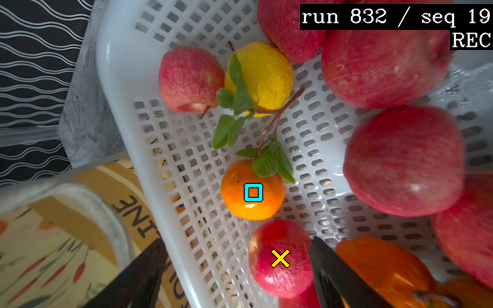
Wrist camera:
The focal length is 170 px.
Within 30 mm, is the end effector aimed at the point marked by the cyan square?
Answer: Yep
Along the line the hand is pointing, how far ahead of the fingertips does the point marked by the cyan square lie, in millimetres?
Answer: 48
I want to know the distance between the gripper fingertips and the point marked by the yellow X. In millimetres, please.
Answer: 74
